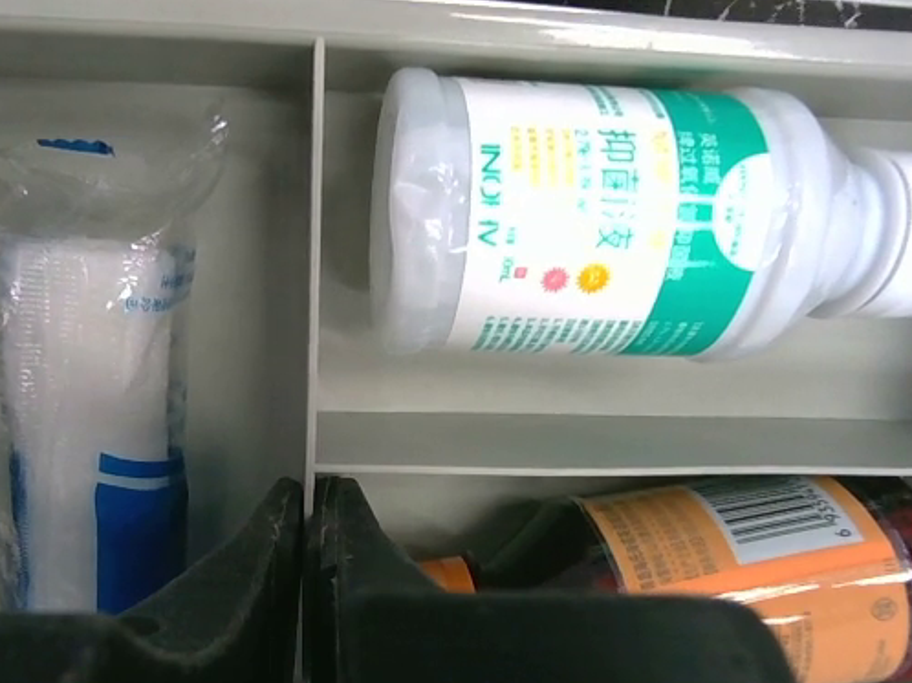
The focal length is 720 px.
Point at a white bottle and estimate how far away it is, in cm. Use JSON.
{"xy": [552, 218], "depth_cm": 10.5}
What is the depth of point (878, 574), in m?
0.134
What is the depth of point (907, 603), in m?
0.133
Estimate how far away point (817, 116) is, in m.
0.141
